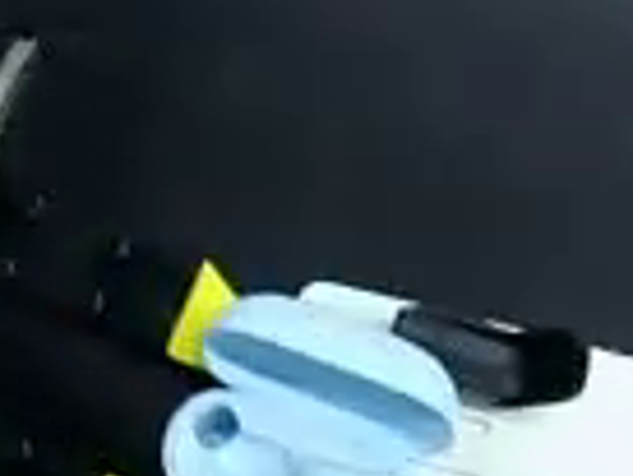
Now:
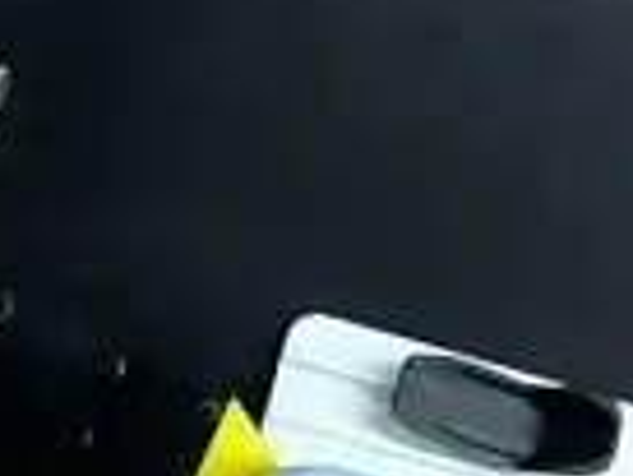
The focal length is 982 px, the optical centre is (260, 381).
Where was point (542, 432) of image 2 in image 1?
[522, 371]
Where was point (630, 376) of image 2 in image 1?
[614, 328]
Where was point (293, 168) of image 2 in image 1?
[298, 162]
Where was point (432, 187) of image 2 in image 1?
[420, 172]
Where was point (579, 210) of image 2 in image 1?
[554, 185]
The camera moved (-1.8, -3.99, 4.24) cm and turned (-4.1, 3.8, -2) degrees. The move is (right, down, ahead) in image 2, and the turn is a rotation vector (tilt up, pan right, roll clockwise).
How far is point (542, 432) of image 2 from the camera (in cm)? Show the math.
Match in image 1: (522, 371)
Lens distortion: too large to triangulate
Depth ≈ 28.8 cm
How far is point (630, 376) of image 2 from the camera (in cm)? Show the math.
Match in image 1: (614, 328)
Lens distortion: too large to triangulate
Depth ≈ 32.1 cm
